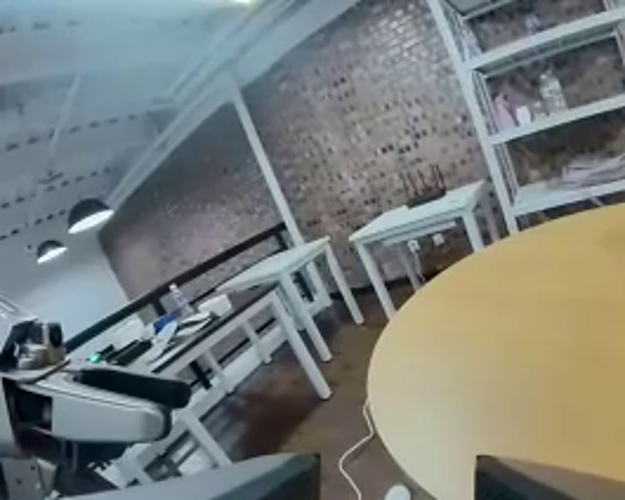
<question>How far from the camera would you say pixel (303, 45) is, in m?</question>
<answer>About 3.24 m</answer>
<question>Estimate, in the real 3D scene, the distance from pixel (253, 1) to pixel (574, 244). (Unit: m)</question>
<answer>About 3.13 m</answer>
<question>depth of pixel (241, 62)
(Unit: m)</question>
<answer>About 3.77 m</answer>
